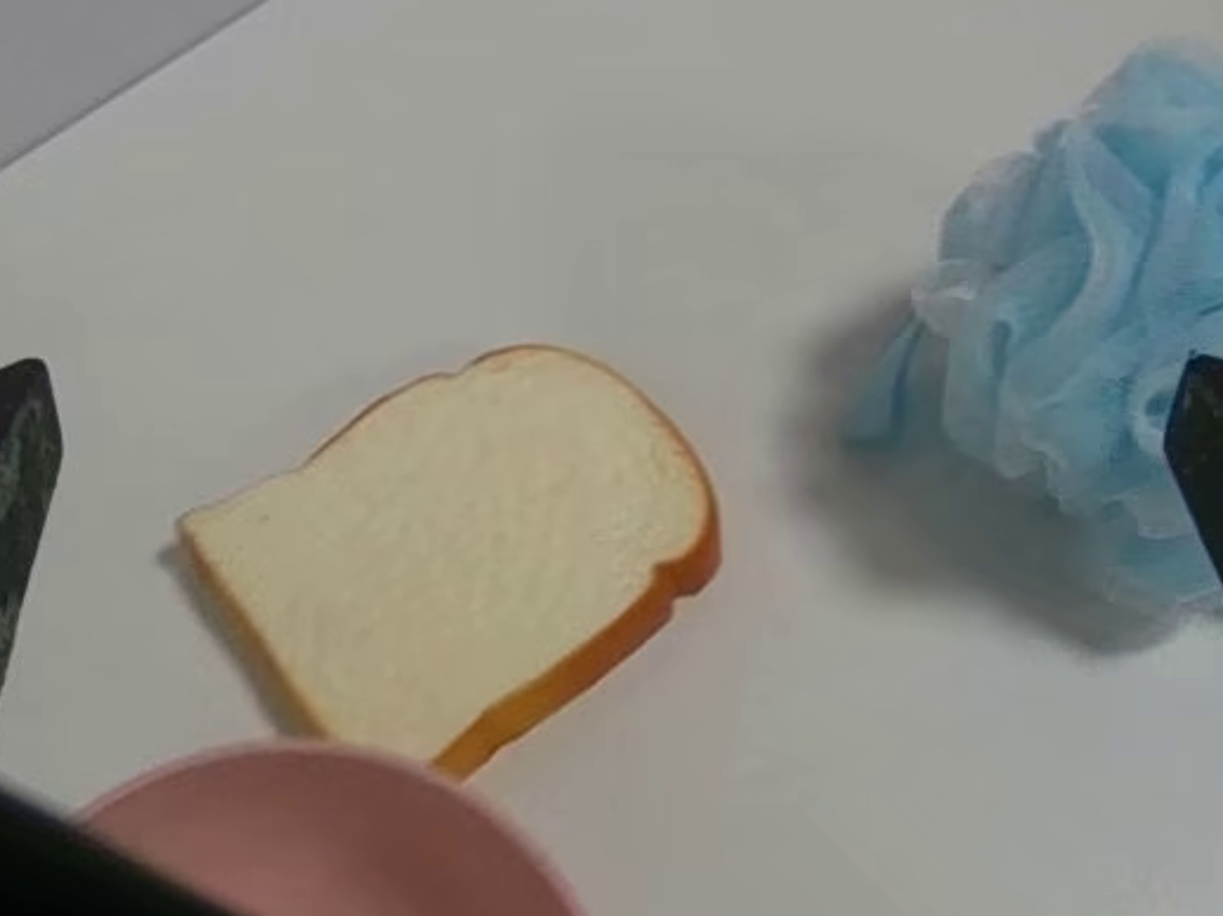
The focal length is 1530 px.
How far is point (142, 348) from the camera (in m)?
0.509
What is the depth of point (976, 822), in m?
0.387
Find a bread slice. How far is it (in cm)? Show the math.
Pixel: (437, 577)
Opposite edges: (270, 680), (671, 426)
Size in pixels = √((671 - 270)² + (680 - 426)²) = 475 px
Physical size ≈ 13.4 cm
Depth = focal length · physical size / size in pixels = 1530 · 13.4 / 475 = 43.2 cm
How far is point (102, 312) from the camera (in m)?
0.519
